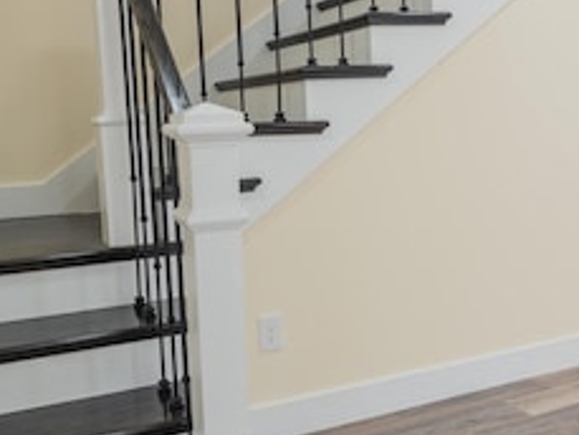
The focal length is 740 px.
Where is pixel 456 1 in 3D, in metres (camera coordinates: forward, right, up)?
(2.73, 0.64, 0.82)

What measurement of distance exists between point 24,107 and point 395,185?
1.55 m

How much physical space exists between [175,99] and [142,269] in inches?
31.9

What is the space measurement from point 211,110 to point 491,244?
1.77m

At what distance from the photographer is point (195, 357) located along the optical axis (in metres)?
1.62

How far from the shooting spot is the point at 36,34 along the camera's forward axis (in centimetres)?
310

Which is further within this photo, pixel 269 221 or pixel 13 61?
pixel 13 61

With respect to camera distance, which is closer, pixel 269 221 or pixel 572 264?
pixel 269 221

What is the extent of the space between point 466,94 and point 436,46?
0.24 metres

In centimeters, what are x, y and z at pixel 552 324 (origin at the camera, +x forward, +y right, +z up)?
(313, 116, -47)

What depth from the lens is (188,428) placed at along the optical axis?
1.89 metres

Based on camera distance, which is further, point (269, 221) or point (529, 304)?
point (529, 304)

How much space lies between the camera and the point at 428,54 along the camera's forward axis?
271cm

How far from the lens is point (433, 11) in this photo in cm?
271

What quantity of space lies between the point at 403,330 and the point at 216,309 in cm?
143

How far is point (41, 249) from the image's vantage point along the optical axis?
2.38 metres

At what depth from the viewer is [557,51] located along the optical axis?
2.97 metres

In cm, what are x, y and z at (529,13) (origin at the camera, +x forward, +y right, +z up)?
(290, 98, 83)

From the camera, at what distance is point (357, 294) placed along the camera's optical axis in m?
2.76

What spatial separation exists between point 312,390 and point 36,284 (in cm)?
105

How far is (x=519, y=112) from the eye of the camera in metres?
2.94
